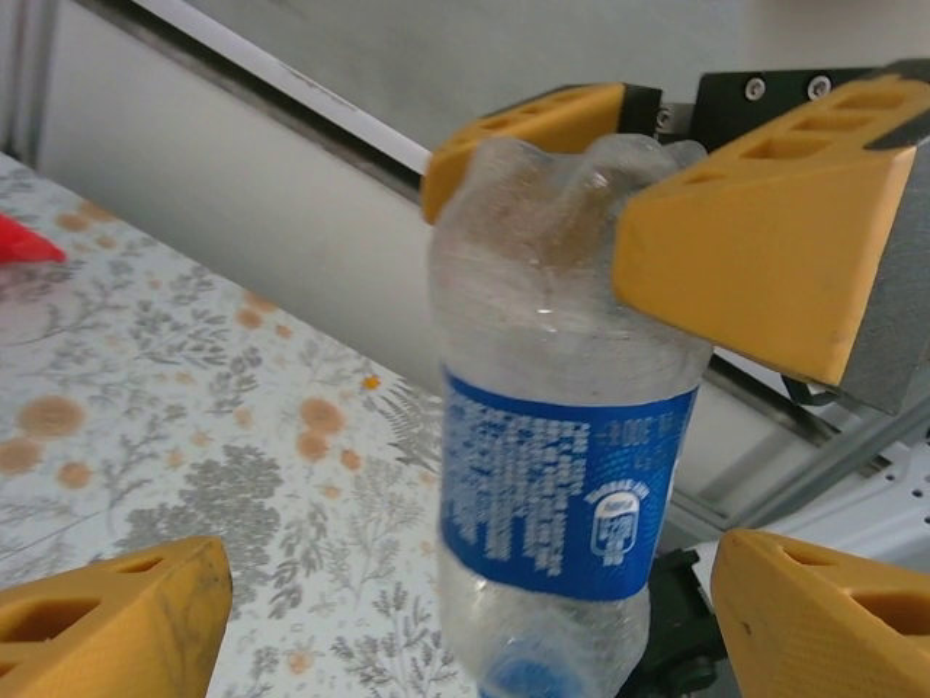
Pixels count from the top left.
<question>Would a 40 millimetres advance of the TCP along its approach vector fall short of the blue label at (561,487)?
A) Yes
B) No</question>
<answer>B</answer>
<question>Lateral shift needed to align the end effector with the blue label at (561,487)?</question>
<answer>17 millimetres to the right.</answer>
